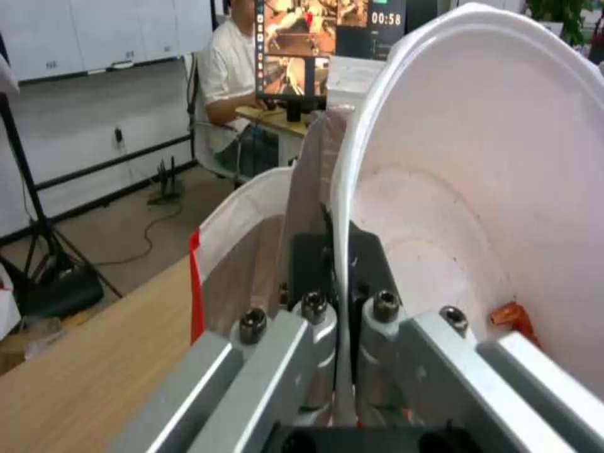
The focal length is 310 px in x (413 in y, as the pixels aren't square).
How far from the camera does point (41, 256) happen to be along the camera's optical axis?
78.66 inches

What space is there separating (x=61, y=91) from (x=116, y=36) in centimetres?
48.9

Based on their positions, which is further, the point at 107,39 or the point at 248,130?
the point at 107,39

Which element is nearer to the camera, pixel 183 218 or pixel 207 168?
pixel 207 168

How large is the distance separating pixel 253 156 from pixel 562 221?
5.577 feet

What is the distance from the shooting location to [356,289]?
107 mm

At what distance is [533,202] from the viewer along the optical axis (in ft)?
0.665

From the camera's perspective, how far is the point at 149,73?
2686 millimetres

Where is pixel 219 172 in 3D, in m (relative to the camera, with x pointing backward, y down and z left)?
(-1.955, -0.265, 0.520)

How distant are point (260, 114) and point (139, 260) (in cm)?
124.3

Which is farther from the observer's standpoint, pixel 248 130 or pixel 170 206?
pixel 170 206

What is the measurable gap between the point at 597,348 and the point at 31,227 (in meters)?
3.005

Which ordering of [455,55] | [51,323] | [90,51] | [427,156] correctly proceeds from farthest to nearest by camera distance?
[90,51], [51,323], [427,156], [455,55]

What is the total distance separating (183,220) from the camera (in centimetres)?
250.7

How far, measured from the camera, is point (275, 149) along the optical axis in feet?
5.607

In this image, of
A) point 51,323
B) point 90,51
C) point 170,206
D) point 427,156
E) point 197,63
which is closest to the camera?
point 427,156

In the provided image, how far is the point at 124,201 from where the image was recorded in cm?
268.0

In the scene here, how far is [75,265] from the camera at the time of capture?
1.864 m

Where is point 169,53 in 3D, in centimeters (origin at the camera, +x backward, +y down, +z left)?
(-263.8, -113.9, 114.5)

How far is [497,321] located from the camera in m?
0.207

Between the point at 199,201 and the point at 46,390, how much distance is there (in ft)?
7.873

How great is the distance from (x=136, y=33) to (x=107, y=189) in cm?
99.1

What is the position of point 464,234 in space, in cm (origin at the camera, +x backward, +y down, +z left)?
(-21.5, 0.4, -11.5)
